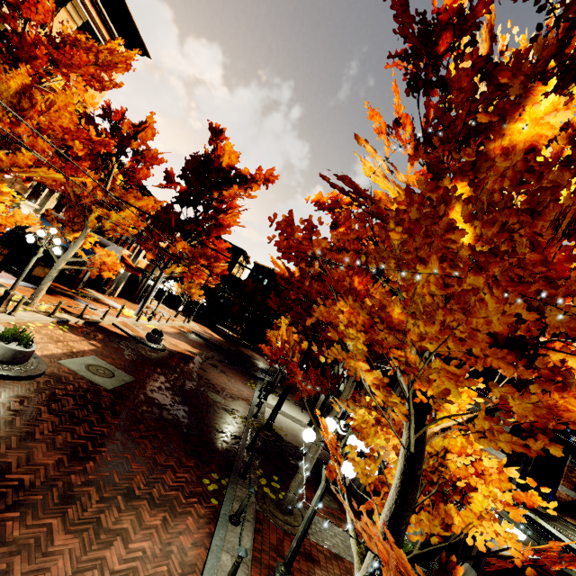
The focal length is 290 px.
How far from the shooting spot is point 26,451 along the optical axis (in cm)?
579

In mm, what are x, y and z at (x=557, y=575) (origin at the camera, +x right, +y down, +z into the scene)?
(6489, 6923, 6934)

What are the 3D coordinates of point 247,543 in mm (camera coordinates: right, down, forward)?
(-876, 5582, 6301)

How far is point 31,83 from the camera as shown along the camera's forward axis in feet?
27.0

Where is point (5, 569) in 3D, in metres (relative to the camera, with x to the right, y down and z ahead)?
(-3.78, 3.77, 3.86)

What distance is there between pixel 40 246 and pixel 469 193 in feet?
46.4

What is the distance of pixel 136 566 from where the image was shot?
4.76 meters

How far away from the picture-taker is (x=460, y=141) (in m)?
3.30

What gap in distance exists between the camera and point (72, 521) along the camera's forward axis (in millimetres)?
4922

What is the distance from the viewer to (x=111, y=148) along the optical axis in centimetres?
1065

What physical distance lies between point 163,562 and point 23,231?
1691 cm

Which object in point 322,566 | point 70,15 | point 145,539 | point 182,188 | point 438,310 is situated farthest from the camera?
point 182,188

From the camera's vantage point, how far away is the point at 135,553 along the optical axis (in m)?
4.96

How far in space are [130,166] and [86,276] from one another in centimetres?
1256

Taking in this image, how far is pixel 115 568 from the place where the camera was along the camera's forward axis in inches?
180

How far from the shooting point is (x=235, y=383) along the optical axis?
1958 cm

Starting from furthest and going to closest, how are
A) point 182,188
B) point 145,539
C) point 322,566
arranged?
point 182,188, point 322,566, point 145,539

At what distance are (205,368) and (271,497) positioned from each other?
12055mm

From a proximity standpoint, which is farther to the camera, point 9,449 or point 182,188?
point 182,188

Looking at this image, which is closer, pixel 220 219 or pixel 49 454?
pixel 49 454

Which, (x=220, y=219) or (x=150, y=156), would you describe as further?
(x=220, y=219)

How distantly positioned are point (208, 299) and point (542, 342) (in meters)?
52.2

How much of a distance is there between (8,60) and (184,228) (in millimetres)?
16178
